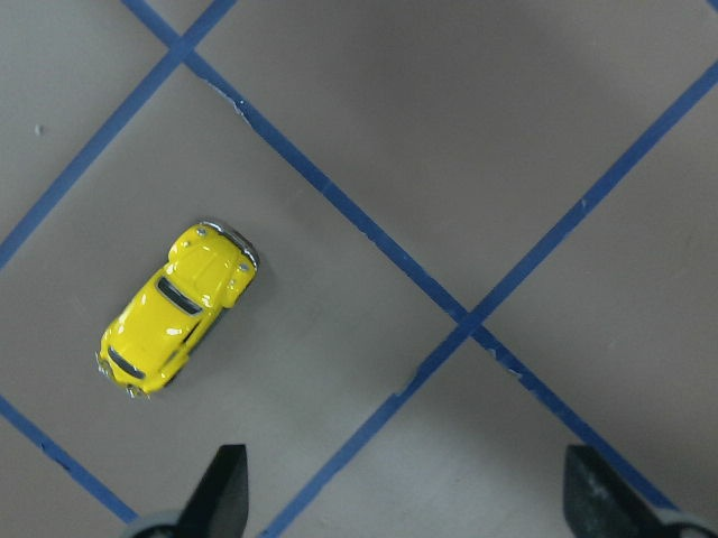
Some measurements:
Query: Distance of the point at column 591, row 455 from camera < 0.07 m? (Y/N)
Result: N
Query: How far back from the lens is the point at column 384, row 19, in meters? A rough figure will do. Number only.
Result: 0.28
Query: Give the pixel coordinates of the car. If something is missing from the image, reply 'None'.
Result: column 178, row 308
